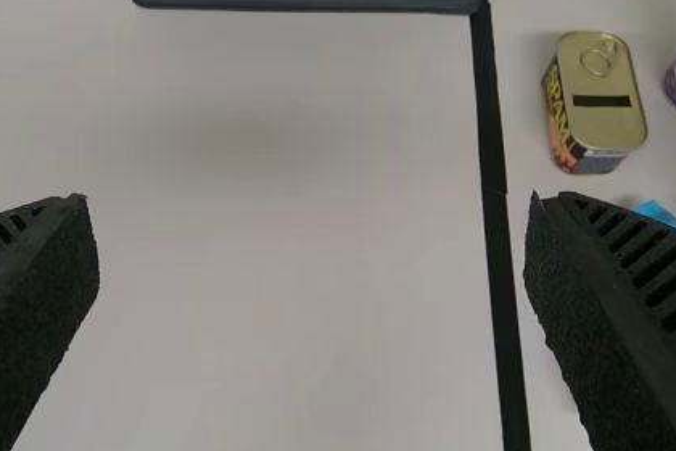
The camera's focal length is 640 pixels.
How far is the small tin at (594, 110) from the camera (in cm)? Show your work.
Actual size ≈ 10.9 cm
Edges: (585, 32), (603, 173)
Size in the image = √((603 - 585)² + (173 - 32)²) = 142 px
Depth = focal length × actual size / size in the image = 640 × 10.9 / 142 = 49.1 cm
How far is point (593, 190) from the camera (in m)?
0.479
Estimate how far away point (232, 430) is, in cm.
40.2
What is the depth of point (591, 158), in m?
0.452
